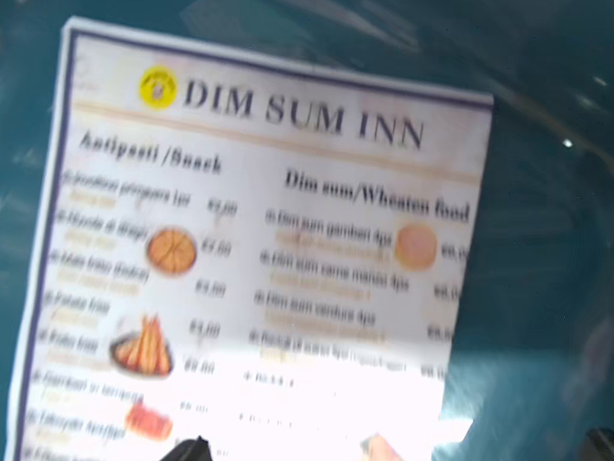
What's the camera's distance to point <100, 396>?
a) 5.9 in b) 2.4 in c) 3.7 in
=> a
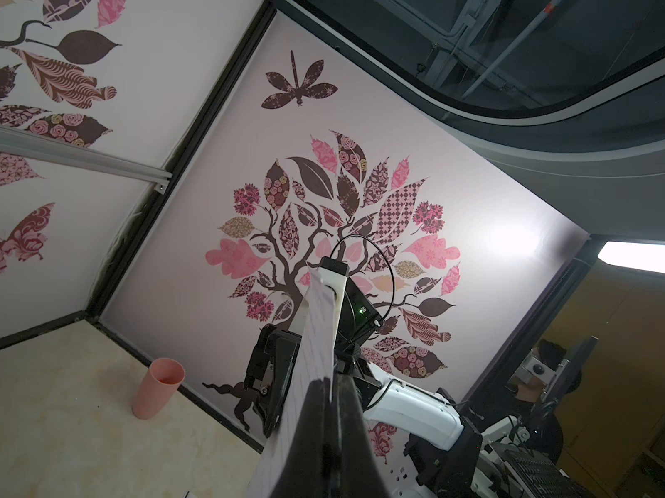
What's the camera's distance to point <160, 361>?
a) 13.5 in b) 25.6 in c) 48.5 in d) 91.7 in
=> b
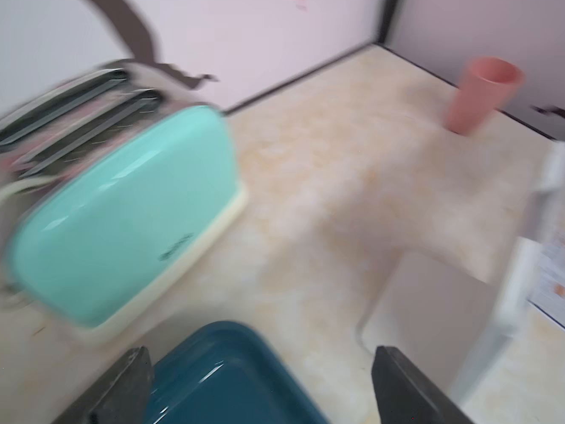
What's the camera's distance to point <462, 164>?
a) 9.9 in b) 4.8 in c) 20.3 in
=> c
